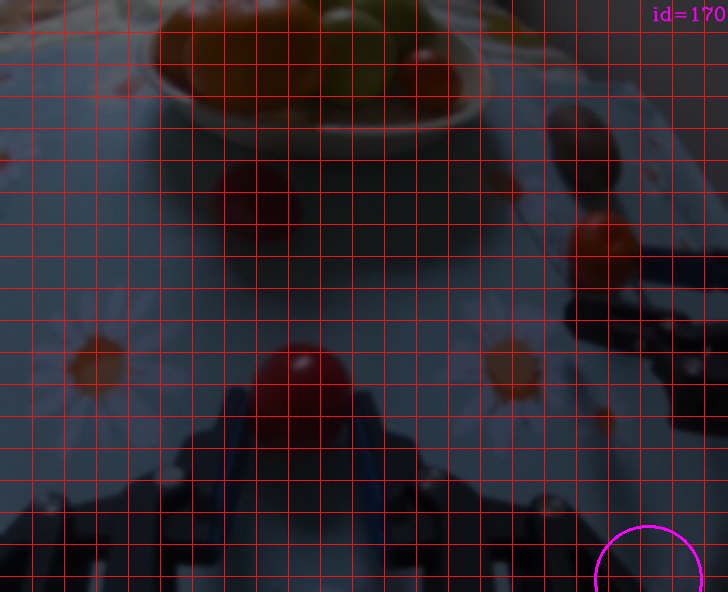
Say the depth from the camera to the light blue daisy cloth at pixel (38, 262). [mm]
131
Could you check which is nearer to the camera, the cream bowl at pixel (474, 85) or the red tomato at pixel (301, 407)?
red tomato
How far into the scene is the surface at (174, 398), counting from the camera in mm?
120
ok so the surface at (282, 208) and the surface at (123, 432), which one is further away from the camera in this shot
surface at (282, 208)
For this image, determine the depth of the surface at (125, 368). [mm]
120
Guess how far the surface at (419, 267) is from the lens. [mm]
165
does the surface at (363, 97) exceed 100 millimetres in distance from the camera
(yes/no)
yes
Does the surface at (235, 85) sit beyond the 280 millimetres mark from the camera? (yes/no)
no
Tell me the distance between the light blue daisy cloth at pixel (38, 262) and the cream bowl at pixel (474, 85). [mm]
240
